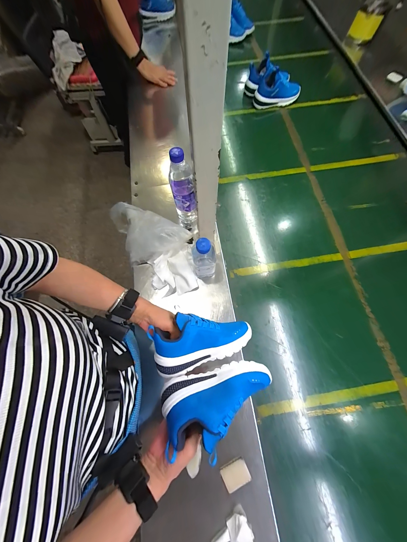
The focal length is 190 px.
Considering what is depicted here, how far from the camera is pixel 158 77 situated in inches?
32.73

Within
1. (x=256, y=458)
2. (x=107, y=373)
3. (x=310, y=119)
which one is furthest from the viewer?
(x=310, y=119)

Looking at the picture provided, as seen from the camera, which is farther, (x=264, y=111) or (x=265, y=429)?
(x=264, y=111)

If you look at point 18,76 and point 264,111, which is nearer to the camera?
point 264,111

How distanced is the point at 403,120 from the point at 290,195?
0.540 meters

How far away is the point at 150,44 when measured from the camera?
953mm

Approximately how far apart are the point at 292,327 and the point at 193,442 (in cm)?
35.9

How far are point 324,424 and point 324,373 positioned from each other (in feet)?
0.361

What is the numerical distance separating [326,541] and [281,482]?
111 millimetres

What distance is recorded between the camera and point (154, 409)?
1.638 ft

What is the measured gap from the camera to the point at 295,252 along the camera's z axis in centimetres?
59.1

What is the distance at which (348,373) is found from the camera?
1.580 feet

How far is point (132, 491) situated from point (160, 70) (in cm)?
127.5

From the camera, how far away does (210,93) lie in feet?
0.676

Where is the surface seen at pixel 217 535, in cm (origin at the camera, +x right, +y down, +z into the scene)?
(2.8, 51.7, 37.3)

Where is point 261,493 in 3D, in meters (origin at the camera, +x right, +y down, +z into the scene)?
(0.118, 0.452, 0.387)

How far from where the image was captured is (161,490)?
28.0 cm

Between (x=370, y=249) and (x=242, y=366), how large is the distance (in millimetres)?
555

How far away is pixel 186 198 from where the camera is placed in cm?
49.4

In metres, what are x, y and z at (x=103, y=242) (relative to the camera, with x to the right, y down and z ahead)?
(-0.723, -0.209, 1.377)

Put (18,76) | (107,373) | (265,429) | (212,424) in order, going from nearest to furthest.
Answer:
(212,424)
(107,373)
(265,429)
(18,76)

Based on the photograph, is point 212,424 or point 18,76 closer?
point 212,424

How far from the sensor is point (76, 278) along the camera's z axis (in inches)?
12.80
